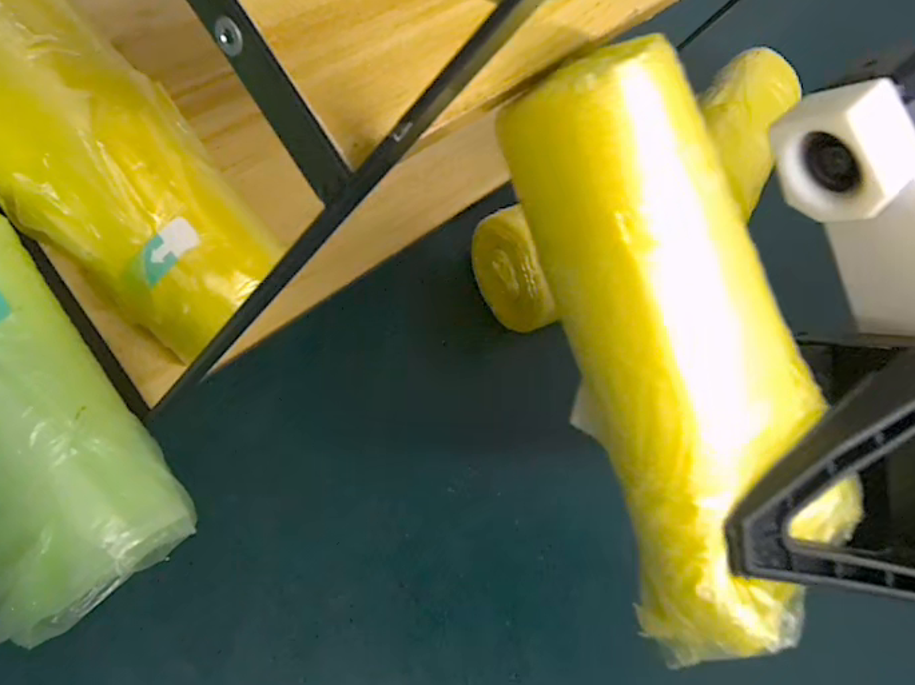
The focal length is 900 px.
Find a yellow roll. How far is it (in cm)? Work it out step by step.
Pixel: (87, 156)
Endpoints: (6, 211), (142, 74)
Apparent size = √((142 - 6)² + (211 - 74)²) = 193 px
Physical size ≈ 5.6 cm
Depth = focal length · physical size / apparent size = 900 · 5.6 / 193 = 26.1 cm
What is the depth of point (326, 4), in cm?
18.2
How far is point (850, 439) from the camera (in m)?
0.223
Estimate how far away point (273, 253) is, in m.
0.279
